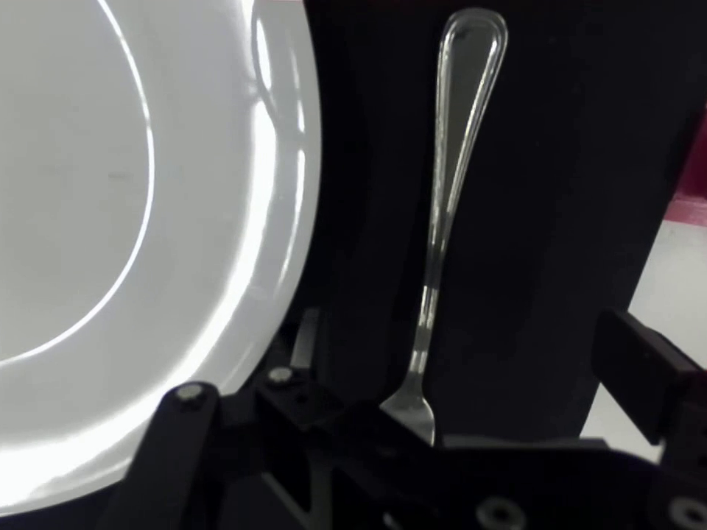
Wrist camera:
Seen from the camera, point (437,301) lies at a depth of 7 in.
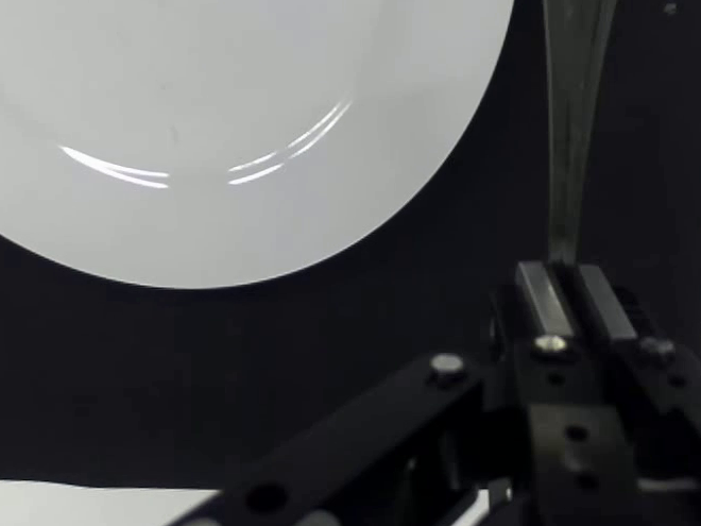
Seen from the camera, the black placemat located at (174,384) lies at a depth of 13 in.
